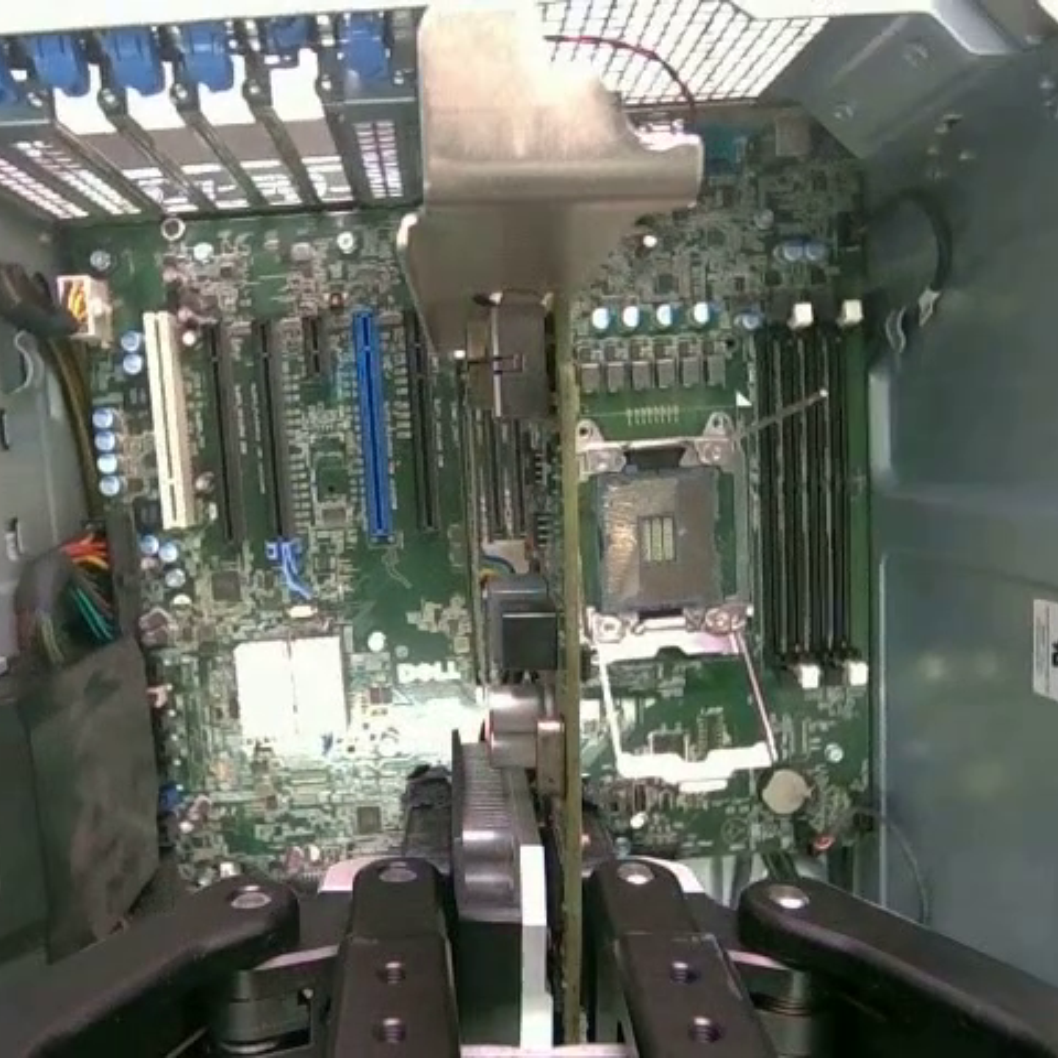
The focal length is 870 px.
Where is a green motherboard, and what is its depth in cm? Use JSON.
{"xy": [382, 591], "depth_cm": 36.6}
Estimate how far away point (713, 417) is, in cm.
36.1
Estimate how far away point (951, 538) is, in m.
0.311
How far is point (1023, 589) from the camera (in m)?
0.272
